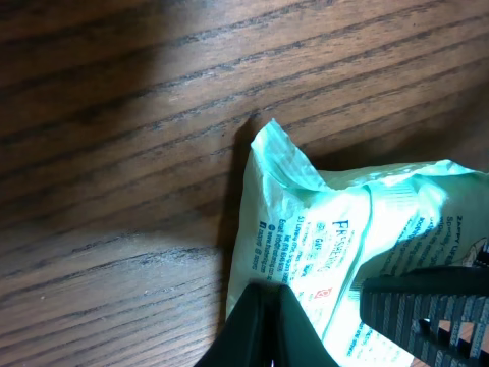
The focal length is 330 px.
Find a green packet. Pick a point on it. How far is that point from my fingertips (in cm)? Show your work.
Where the fingertips would meet: at (265, 301), depth ≈ 9.5 cm
Green packet: at (344, 227), depth ≈ 8.7 cm
Forward = object depth - fingertip depth = 8.7 - 9.5 = -0.8 cm
Right of the fingertips ≈ 2.1 cm
Down from the fingertips ≈ -2.2 cm
Straight-line distance = √(forward² + right² + down²) = √((-0.8)² + 2.1² + (-2.2)²) = 3.1 cm
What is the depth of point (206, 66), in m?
0.072
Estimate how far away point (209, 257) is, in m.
0.101
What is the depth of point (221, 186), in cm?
9.0
